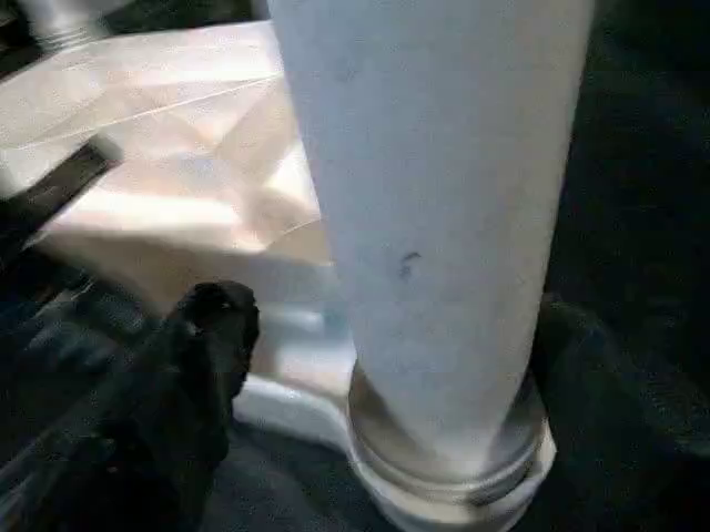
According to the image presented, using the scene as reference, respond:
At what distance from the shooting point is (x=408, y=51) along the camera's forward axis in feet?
0.139

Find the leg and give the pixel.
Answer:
(433, 167)

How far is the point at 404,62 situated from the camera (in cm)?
4.3

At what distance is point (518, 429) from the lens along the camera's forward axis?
0.275 ft
